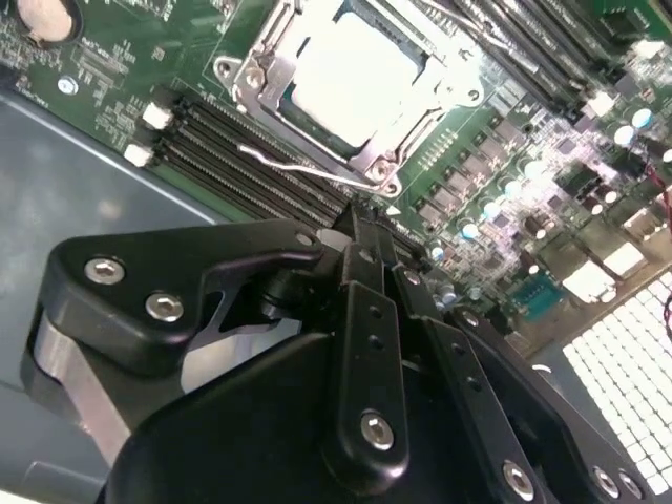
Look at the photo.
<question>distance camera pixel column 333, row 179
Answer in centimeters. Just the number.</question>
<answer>20.4</answer>
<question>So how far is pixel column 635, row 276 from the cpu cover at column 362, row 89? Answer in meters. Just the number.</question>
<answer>0.158</answer>
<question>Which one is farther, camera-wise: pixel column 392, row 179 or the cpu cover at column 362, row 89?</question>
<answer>pixel column 392, row 179</answer>
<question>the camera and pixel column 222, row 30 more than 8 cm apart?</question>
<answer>Yes</answer>
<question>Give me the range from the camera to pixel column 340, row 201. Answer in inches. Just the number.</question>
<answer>8.2</answer>
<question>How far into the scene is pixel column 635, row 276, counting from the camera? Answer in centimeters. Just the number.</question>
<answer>20.0</answer>
